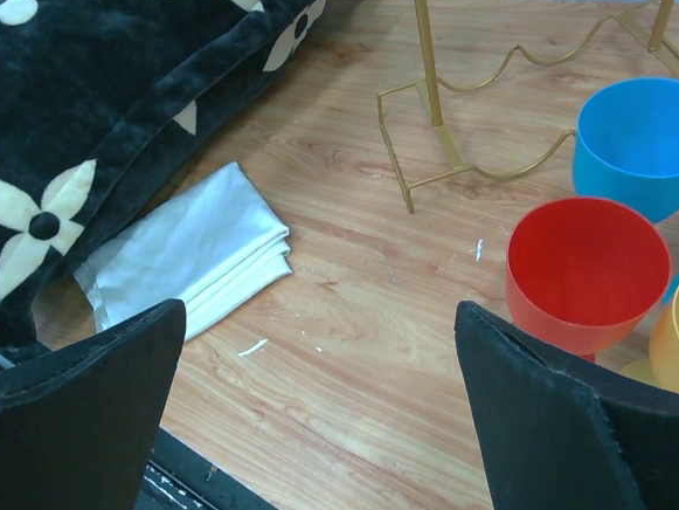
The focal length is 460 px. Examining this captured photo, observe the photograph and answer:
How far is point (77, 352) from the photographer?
97 mm

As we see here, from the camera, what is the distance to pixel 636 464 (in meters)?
0.061

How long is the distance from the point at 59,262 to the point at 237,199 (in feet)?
0.672

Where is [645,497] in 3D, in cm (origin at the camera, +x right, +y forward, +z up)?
(4.2, 6.1, -3.3)

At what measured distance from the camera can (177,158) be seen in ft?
1.926

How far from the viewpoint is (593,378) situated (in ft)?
0.278

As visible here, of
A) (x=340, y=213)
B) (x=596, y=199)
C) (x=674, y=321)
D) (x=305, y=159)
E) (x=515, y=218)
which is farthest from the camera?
(x=305, y=159)

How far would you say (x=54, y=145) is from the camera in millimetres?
470

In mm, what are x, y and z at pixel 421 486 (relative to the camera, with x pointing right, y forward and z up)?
(65, 362, -184)

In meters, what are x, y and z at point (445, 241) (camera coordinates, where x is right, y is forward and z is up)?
(0.110, 0.470, 0.014)

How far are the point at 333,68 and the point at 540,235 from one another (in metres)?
0.486

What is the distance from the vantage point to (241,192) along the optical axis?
1.844 ft

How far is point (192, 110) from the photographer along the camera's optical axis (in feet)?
1.828

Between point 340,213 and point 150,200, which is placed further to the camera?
point 150,200

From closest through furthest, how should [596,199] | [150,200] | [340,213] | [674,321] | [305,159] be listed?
[674,321], [596,199], [340,213], [305,159], [150,200]

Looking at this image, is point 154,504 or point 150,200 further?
point 150,200

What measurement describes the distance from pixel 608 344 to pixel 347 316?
0.247 meters

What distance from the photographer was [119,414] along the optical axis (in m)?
0.106

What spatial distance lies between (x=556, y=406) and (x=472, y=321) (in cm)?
5.1

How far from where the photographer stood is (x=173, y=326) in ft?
0.457

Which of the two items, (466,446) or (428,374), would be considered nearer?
(466,446)

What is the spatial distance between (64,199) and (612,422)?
1.730 feet

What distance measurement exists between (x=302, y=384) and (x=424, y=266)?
16.8 centimetres
